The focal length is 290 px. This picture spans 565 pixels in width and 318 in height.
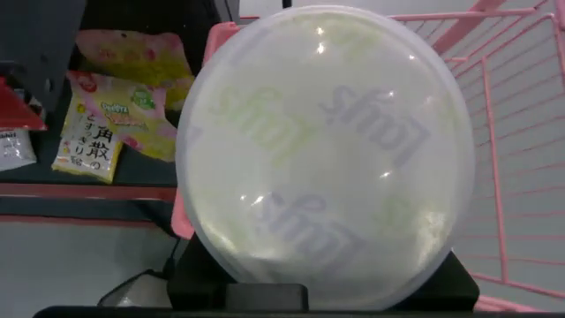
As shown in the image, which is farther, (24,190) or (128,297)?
(128,297)

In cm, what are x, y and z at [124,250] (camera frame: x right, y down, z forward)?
(-56.2, 31.9, 102.5)

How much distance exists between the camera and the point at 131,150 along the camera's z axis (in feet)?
1.993

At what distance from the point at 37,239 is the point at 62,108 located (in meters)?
0.715

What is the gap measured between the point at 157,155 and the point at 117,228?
2.080ft

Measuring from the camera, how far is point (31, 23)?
0.586ft

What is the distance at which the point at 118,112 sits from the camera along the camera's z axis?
18.27 inches

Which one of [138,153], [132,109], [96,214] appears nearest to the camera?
[132,109]

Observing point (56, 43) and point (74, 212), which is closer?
point (56, 43)

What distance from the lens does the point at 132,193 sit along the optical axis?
60.4 cm

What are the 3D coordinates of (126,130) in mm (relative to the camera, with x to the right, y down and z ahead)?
(-275, -55, 510)

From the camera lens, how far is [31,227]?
1069 millimetres

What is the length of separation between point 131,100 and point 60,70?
25.0cm

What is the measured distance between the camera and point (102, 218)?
1020 mm

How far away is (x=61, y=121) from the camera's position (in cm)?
63.1

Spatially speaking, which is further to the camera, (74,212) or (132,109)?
(74,212)

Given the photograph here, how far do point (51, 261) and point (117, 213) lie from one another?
31.6cm

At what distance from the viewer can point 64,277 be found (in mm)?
1030

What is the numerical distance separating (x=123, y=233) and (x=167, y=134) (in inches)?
28.68

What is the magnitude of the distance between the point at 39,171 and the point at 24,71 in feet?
1.843

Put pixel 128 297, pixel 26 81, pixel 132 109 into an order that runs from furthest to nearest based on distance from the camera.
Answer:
pixel 128 297 > pixel 132 109 > pixel 26 81

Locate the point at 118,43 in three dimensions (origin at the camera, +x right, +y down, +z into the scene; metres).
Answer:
(-0.261, -0.189, 0.459)

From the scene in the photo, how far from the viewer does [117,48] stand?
0.464 metres
